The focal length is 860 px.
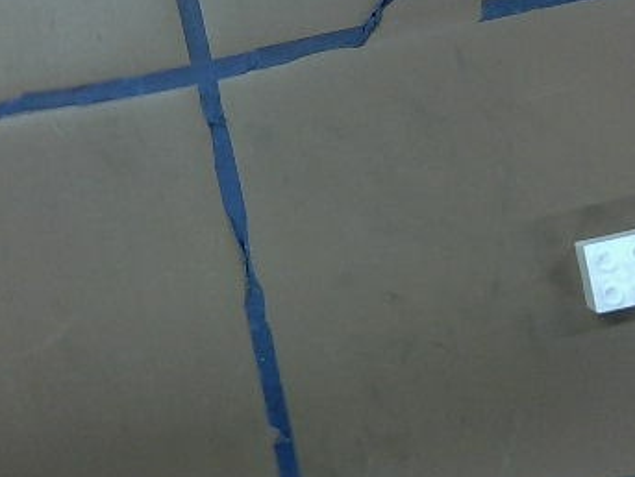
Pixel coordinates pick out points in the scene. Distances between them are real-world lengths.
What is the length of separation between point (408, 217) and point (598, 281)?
0.303 ft

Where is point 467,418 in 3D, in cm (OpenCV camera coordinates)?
(7.2, 8.6, 41.3)

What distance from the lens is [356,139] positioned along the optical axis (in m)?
0.407

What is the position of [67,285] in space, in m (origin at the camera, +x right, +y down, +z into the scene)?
(-0.119, 0.022, 0.421)

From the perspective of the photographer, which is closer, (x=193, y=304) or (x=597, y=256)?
(x=597, y=256)

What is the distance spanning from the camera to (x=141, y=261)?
1.371 ft

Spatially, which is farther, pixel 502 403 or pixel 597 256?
pixel 502 403

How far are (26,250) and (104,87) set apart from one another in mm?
86

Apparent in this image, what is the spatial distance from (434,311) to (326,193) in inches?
3.01

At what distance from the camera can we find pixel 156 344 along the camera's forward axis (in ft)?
1.379

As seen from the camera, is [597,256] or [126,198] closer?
[597,256]

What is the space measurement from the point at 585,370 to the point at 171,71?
0.800ft

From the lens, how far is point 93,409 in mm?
424

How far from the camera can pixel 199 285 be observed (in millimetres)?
417

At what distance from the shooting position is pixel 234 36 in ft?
1.337

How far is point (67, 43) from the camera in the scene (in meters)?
0.413

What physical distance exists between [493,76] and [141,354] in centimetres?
21.4

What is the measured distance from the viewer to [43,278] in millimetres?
421

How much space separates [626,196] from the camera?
1.315 ft

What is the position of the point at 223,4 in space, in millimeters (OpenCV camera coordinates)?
(-45, -111, 407)

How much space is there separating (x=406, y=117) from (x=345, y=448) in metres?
0.161
